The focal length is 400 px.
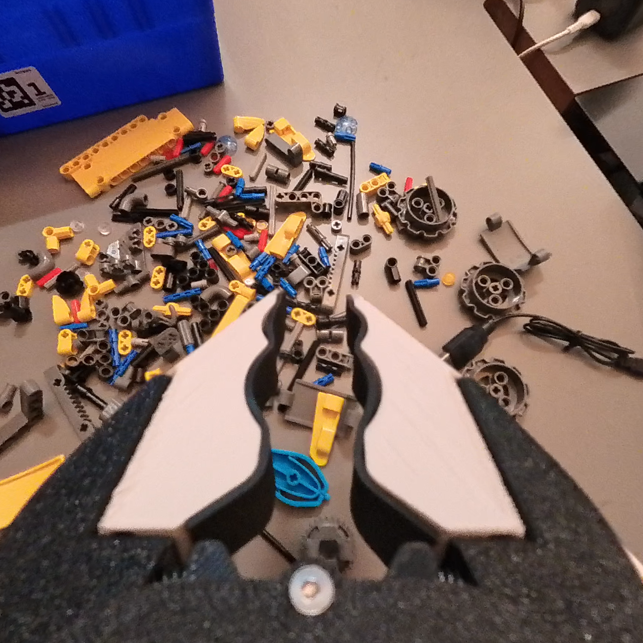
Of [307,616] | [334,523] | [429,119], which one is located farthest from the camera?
[429,119]

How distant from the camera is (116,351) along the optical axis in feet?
0.778

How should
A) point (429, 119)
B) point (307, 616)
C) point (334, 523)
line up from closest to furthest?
point (307, 616) → point (334, 523) → point (429, 119)

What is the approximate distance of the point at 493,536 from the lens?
0.202 feet

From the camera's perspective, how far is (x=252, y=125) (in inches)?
11.72

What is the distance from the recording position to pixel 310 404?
0.749 ft

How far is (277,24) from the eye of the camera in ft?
1.117

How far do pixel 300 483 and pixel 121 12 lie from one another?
0.965 ft

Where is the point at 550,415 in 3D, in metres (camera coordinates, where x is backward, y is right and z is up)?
(-0.230, 0.133, -0.055)

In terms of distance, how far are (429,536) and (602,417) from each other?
22.2cm

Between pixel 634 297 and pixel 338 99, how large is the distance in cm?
24.8

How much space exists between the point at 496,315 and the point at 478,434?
0.600 ft

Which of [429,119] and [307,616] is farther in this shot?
[429,119]

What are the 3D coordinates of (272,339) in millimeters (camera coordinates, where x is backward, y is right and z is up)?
(-113, -14, -6)

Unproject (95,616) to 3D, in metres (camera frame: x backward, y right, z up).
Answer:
(-0.048, -0.028, -0.037)

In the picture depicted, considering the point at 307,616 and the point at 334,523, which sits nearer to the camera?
the point at 307,616

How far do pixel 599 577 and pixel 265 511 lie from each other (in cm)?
5.3

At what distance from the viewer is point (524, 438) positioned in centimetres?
7.8

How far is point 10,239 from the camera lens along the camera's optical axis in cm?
26.8

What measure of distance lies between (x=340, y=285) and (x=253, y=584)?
21.6 centimetres

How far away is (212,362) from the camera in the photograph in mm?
99

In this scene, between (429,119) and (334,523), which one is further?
(429,119)

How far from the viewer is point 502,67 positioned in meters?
0.324
